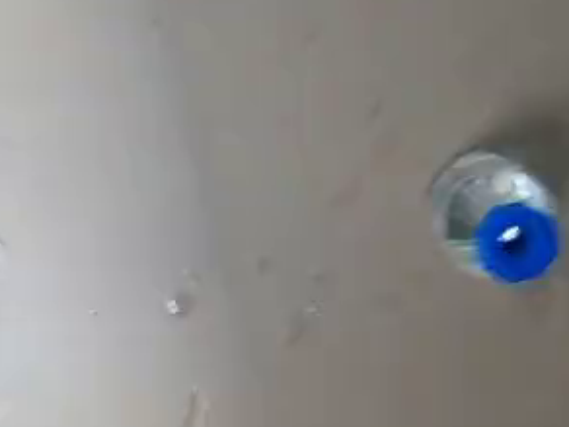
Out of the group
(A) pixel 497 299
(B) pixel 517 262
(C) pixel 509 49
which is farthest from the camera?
(A) pixel 497 299

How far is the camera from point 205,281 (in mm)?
465

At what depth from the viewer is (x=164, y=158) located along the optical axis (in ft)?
1.469

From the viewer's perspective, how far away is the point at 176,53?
1.423 feet

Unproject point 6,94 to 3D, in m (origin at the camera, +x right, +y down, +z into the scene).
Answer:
(-0.165, -0.071, 0.441)

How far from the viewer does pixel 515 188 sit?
0.376 m

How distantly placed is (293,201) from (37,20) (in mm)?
181

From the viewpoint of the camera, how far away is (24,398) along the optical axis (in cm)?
48.7

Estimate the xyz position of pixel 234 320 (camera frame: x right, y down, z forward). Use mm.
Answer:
(-32, 68, 470)

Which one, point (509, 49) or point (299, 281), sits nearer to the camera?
point (509, 49)

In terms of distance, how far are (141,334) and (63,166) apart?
0.381ft

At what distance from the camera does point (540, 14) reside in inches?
16.71

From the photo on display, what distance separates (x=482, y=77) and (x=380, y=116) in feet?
0.190

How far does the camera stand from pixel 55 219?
0.458 meters

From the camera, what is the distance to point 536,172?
0.444m

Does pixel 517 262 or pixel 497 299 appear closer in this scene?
pixel 517 262

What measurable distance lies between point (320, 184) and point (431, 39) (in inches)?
3.91

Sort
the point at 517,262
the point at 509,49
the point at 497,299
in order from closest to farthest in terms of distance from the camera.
the point at 517,262
the point at 509,49
the point at 497,299

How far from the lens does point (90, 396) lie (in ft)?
1.593

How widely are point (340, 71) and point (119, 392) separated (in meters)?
0.246

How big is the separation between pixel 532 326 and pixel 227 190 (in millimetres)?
202

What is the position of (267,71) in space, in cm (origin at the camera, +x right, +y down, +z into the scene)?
(-1.1, -8.0, 43.5)
